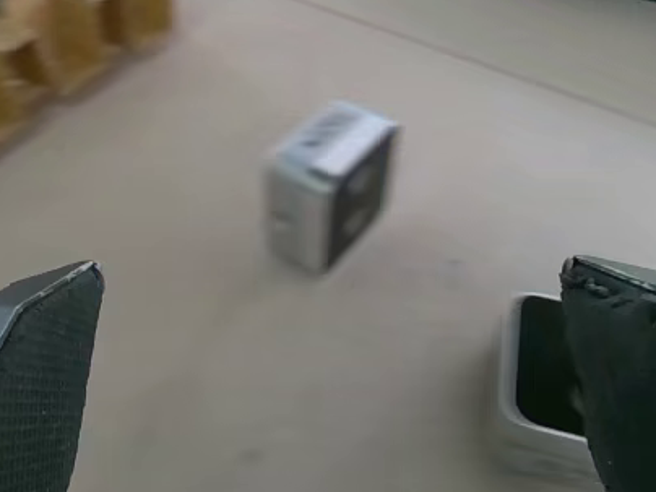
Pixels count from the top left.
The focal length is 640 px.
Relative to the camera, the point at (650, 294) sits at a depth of 0.082 m.
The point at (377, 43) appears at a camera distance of 0.326 m.
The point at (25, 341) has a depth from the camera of 0.070 m.
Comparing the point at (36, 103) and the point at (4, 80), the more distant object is the point at (36, 103).
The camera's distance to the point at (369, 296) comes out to 0.207 m.
